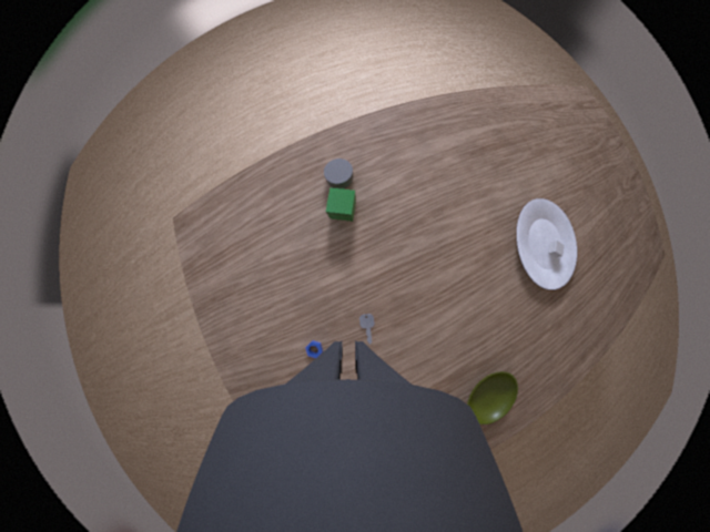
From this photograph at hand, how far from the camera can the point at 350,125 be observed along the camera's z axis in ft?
1.385

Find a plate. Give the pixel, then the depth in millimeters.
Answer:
[538,238], 375 millimeters

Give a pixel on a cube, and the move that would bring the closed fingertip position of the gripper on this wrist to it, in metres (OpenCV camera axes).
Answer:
(341, 204), offset (-0.019, -0.139, 0.250)

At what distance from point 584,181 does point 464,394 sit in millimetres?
623

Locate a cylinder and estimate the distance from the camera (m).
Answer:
(338, 173), 0.385 m

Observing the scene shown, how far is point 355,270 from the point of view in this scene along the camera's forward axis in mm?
395

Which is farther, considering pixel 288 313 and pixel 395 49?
pixel 395 49

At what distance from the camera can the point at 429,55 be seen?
1423mm

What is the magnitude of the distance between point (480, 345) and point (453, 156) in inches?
14.44

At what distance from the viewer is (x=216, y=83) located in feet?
5.029

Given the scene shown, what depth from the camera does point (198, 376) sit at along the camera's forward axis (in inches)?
50.51

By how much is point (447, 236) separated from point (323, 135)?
0.314m

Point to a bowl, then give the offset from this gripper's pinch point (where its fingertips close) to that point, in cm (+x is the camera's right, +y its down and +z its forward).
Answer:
(494, 397), offset (27.7, 21.7, 23.8)

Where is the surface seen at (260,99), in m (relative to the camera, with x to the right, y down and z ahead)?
(-0.773, -1.360, 1.457)

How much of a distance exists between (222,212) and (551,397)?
33.16 inches

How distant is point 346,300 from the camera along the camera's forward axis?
39.1cm

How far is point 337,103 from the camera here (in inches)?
55.25

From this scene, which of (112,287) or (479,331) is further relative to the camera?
(112,287)

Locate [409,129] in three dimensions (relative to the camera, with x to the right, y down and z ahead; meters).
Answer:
(0.113, -0.281, 0.414)

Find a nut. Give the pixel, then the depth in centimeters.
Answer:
(314, 354), 37.7 centimeters

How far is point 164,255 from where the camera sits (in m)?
1.381

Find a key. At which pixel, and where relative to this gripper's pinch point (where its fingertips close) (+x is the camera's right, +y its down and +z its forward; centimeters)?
[367,325], offset (2.5, 5.8, 26.8)

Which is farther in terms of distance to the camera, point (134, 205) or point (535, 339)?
point (134, 205)
